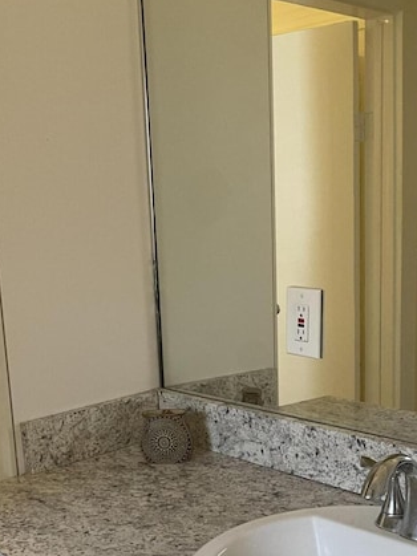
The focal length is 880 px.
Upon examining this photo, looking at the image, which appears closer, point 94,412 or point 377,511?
point 377,511

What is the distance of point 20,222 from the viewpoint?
166 cm

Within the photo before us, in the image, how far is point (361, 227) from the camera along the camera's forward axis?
1496mm

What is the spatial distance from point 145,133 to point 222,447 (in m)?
0.67

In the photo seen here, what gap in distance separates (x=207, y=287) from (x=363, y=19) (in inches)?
25.6

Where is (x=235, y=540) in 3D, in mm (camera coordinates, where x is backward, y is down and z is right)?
(-1269, 391, 40)

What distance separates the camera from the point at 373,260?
4.87 ft

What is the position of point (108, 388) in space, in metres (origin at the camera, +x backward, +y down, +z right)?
(-1.83, 0.23, -0.21)

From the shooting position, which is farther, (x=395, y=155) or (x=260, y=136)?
(x=260, y=136)

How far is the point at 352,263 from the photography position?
1.52 meters

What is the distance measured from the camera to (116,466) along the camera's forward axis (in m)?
1.72

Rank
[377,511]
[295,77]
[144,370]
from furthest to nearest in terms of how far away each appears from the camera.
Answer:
[144,370] → [295,77] → [377,511]

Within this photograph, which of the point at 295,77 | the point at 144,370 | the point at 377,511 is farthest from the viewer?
the point at 144,370

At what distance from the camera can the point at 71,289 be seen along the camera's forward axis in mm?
1751

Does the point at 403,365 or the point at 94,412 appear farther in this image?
the point at 94,412

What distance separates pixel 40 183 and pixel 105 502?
609 millimetres

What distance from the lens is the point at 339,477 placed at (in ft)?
4.98

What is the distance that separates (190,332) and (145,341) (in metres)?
0.10

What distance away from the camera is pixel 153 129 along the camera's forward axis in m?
1.87

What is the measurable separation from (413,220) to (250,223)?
1.40 feet

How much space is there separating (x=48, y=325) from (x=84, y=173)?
31 cm

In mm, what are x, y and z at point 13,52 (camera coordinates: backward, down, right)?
(-1645, -402, -350)

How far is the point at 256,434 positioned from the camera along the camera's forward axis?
1.69 metres
